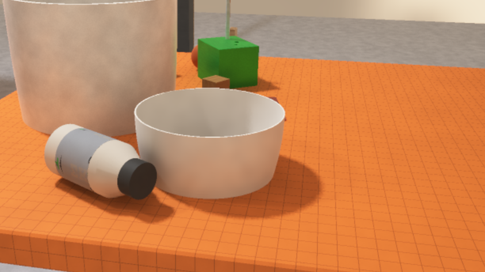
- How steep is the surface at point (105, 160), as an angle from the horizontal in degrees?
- 51°
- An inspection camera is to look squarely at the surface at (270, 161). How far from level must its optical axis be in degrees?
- 8°
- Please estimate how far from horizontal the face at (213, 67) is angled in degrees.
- 90°
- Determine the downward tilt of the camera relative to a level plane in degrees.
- 22°
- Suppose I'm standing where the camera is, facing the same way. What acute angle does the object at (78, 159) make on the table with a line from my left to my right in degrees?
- 36°
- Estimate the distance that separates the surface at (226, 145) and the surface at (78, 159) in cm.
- 11.6 cm
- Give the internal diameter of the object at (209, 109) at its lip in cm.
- 12.7 cm
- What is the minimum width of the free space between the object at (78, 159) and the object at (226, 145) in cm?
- 0.7 cm
